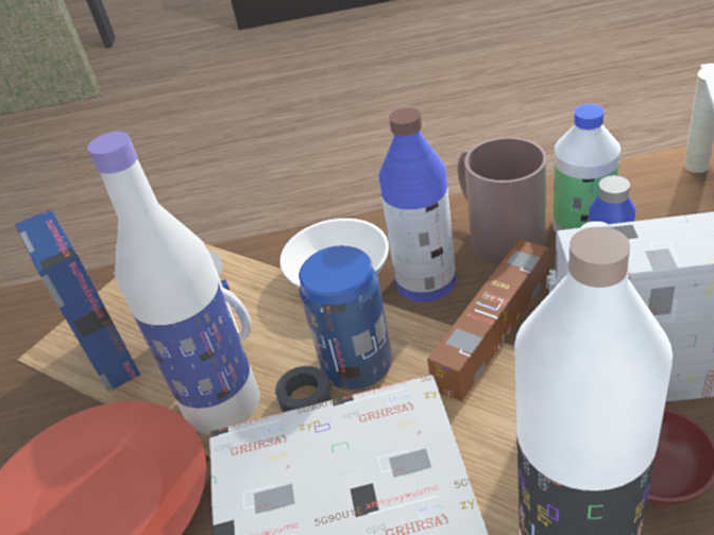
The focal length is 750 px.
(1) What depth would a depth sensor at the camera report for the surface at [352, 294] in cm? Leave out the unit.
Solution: 65.1
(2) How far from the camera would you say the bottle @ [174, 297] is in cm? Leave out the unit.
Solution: 60.7
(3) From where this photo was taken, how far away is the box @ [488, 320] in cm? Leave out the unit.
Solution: 71.3
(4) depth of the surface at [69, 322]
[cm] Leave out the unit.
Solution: 71.7
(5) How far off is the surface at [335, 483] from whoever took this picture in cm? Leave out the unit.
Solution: 58.9
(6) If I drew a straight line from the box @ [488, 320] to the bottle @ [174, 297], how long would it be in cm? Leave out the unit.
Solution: 29.3
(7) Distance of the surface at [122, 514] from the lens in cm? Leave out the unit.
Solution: 66.5
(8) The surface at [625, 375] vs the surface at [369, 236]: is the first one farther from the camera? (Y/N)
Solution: N
